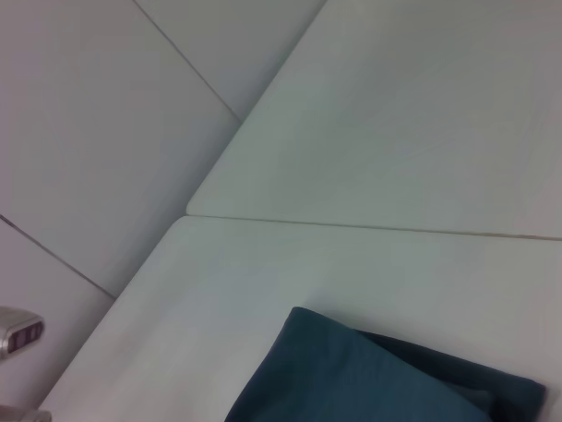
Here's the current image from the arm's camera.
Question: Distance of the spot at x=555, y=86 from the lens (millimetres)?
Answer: 585

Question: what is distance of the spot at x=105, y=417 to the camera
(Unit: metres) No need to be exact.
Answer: 0.71

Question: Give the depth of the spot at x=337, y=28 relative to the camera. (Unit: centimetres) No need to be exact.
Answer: 105

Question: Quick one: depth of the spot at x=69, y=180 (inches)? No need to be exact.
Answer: 34

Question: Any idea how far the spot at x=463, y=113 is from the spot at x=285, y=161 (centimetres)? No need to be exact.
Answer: 28

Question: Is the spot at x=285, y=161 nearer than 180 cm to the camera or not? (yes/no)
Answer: Yes

